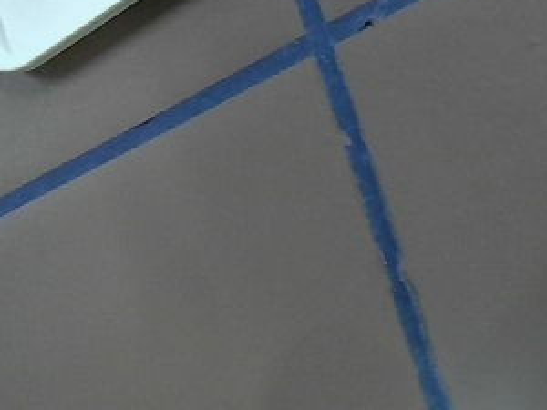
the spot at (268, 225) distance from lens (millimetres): 370
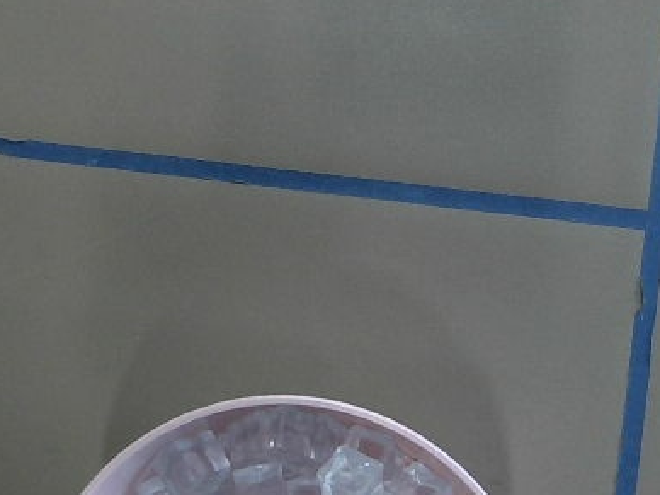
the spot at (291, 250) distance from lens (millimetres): 406
